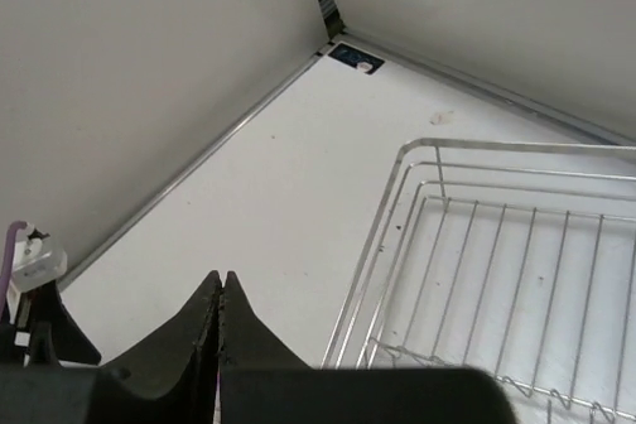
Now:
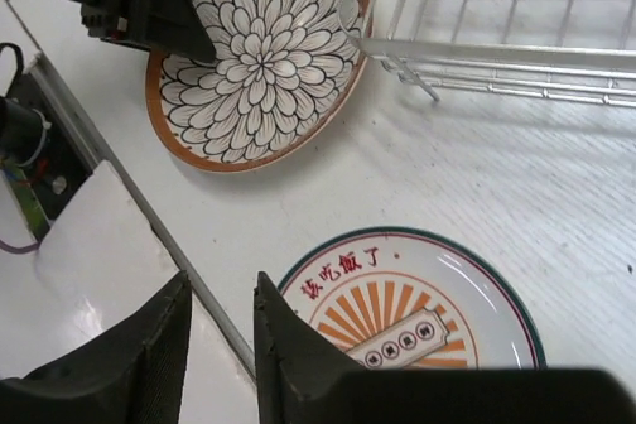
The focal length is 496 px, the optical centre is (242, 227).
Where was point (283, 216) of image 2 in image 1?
out of view
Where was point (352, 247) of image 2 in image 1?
out of view
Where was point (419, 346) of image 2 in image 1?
out of view
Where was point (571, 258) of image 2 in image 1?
out of view
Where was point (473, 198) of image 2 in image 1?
out of view
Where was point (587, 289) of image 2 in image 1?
out of view
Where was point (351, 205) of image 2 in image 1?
out of view
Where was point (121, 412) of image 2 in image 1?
on the gripper
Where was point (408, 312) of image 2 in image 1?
out of view
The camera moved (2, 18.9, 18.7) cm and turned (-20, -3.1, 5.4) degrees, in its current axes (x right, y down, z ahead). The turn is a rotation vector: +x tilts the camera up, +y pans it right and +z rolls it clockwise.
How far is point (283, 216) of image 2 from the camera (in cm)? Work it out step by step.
Same point in image 1: out of view, so can't triangulate
Depth ≈ 38.4 cm
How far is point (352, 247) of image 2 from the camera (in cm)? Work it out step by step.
Same point in image 1: out of view, so can't triangulate
Depth ≈ 34.7 cm
